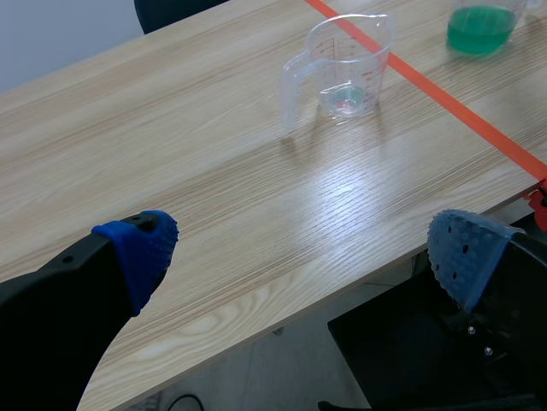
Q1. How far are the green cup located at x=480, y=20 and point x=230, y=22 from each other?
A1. 39.0 centimeters

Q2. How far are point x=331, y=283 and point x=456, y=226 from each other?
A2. 20.8 centimeters

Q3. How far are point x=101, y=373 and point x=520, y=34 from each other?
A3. 62.2 centimeters

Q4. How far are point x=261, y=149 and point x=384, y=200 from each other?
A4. 15.5 centimeters

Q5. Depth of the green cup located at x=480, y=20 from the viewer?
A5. 40.4 centimeters

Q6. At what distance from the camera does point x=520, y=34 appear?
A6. 43.9 centimeters

